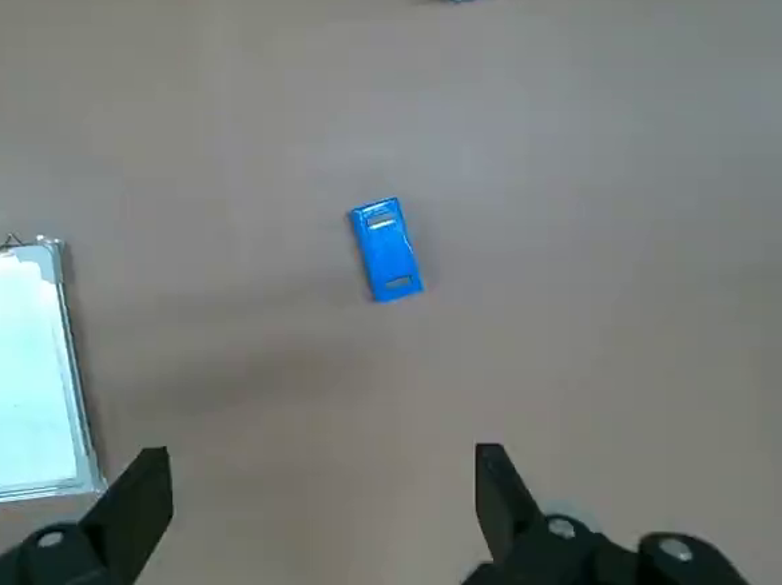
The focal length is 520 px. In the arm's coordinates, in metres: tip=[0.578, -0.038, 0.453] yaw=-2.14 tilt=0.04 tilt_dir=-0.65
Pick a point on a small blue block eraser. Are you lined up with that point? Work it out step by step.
Small blue block eraser: at (378, 221)
Spot straight below the gripper: (348, 284)
Error right in the picture ~ 0.033 m
Error up in the picture ~ 0.072 m
Picture right, in the arm's axes = (cos(yaw), sin(yaw)) = (cos(-2.14), sin(-2.14)) = (-0.539, -0.842)
Picture up, in the arm's axes = (-sin(yaw), cos(yaw)) = (0.842, -0.539)
Move = error right * picture right + error up * picture up = 0.033 * (-0.539, -0.842) + 0.072 * (0.842, -0.539) = (0.043, -0.067) m
Goal = tip + move = (0.578, -0.038) + (0.043, -0.067) = (0.621, -0.105) m
Length of the move = sqrt(0.043**2 + (-0.067)**2) = 0.080 m
Lined up (within 0.02 m)? 0.080 >= 0.02, so no
